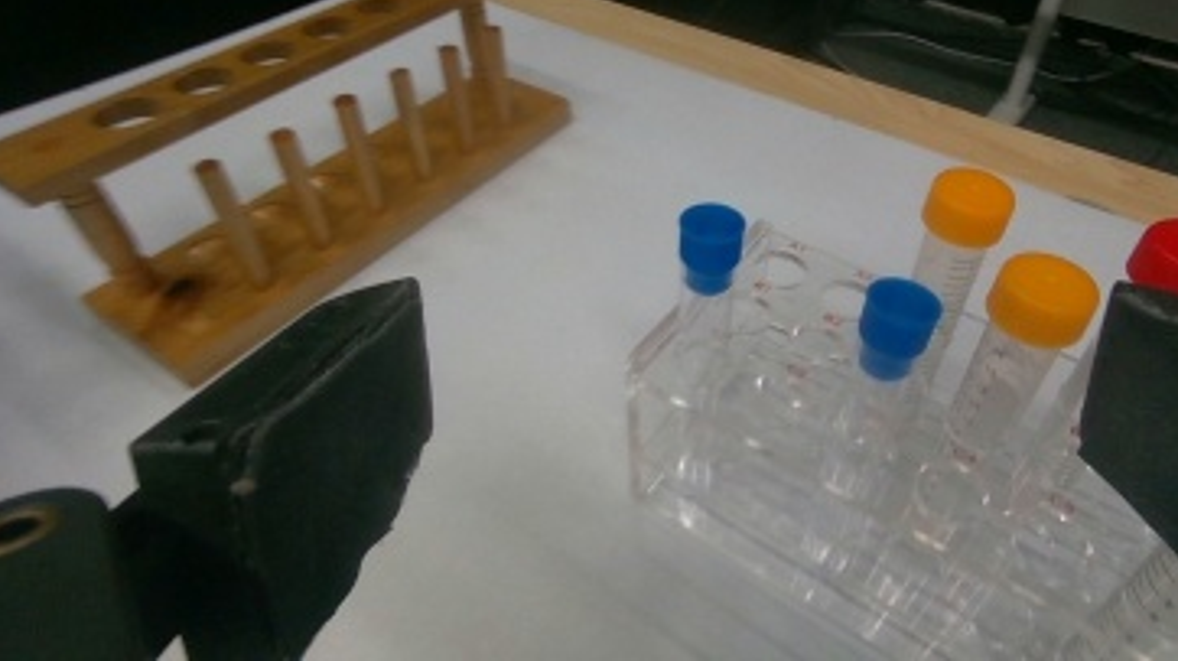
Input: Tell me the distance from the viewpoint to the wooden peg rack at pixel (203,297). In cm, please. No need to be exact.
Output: 29 centimetres
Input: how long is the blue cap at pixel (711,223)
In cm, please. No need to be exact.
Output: 2 centimetres
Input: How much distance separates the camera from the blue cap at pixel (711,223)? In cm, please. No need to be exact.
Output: 17 centimetres
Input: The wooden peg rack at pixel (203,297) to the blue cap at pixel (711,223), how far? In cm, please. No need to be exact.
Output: 23 centimetres
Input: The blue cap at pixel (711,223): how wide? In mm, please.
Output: 14 millimetres
